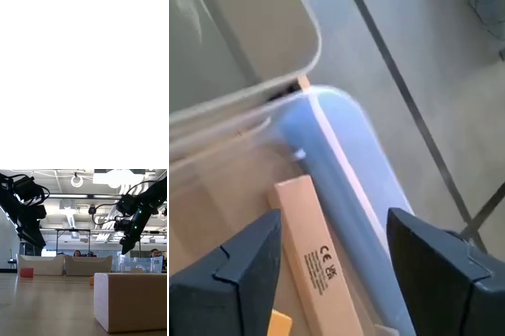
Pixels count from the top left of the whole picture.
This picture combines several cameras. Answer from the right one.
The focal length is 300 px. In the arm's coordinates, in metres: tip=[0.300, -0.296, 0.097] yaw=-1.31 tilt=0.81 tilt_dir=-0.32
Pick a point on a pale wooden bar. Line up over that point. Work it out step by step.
Pale wooden bar: at (312, 252)
Where the gripper would land: (245, 237)
Error right in the image ≈ 0.039 m
Error up in the image ≈ -0.009 m
Image right, in the arm's axes = (cos(yaw), sin(yaw)) = (cos(-1.31), sin(-1.31)) = (0.258, -0.966)
Image up, in the arm's axes = (-sin(yaw), cos(yaw)) = (0.966, 0.258)
Move = error right · image right + error up · image up = 0.039 · (0.258, -0.966) + (-0.009) · (0.966, 0.258) = (0.001, -0.040) m
Goal = tip + move = (0.300, -0.296) + (0.001, -0.040) = (0.301, -0.336) m
Distance to move = √(0.001² + (-0.040)²) = 0.040 m
Lined up before the move (within 0.02 m)? 0.040 ≥ 0.02, so no
